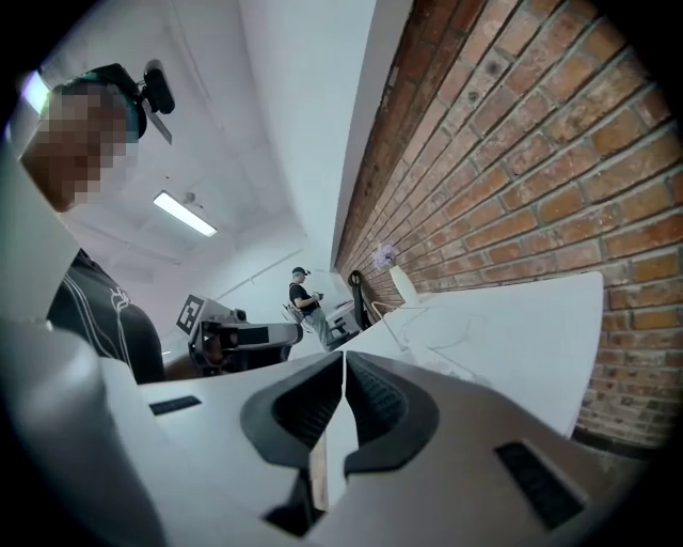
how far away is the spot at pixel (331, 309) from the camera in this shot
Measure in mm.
3054mm
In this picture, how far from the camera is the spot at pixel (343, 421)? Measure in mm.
274mm
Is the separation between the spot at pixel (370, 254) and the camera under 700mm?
Nope
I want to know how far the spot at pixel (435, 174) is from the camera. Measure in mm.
415mm
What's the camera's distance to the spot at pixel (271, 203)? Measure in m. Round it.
2.94m
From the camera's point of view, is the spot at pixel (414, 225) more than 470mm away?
Yep
